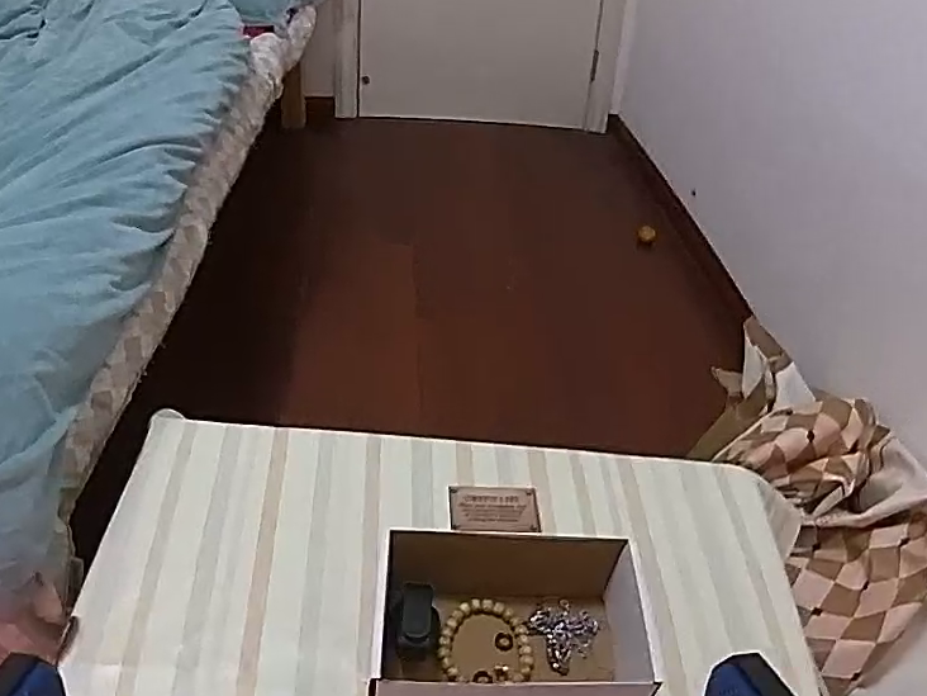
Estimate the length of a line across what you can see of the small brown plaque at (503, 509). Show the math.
Actual size ~ 7.5 cm
Opposite edges: (449, 508), (538, 510)
Size in the image = sqrt((538 - 449)**2 + (510 - 508)**2) = 89 px
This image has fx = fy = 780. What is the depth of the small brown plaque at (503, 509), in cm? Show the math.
Depth = focal length * actual size / size in the image = 780 * 7.5 / 89 = 65.7 cm
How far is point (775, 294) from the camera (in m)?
1.467
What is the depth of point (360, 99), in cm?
247.1
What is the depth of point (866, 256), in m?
1.114
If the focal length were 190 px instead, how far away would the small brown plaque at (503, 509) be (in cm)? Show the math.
Depth = focal length * actual size / size in the image = 190 * 7.5 / 89 = 16.0 cm
